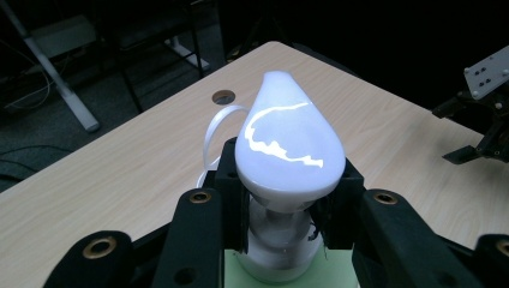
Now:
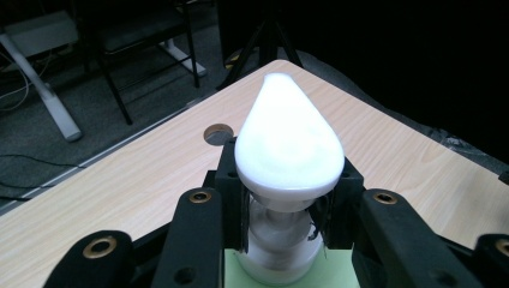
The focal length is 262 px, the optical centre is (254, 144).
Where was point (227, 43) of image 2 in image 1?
[227, 39]
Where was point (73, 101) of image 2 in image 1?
[90, 97]
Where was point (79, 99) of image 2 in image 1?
[95, 95]
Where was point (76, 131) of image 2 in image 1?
[94, 123]
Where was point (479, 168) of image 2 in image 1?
[429, 113]
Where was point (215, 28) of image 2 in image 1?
[216, 26]
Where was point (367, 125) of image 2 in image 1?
[342, 86]
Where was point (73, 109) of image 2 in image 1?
[90, 105]
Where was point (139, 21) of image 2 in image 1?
[149, 20]
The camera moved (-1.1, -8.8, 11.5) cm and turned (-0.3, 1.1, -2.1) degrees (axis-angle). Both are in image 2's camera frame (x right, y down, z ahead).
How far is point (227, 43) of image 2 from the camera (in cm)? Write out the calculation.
Match in image 1: (227, 39)
Lens distortion: small
Corrected for the turn = (227, 39) rotated by (0.3, -1.1, 2.1) degrees = (226, 36)
Parallax in y = 36 - 43 = -7 px, too small to triangulate
Estimated depth ~ 151.1 cm
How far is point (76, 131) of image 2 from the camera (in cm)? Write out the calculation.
Match in image 1: (94, 123)
Lens distortion: small
Corrected for the turn = (94, 123) rotated by (0.3, -1.1, 2.1) degrees = (88, 115)
Parallax in y = 115 - 131 = -16 px
Pixels from centre = 115 - 144 = -29 px
Depth = (focal length * move down - pixels from centre * move ahead) / parallax = (262 * (-8.8) - (-29) * 11.5) / (-16) = (-2305.6 - (-333.5)) / (-16) = -1972.1 / (-16) = 123.3 cm
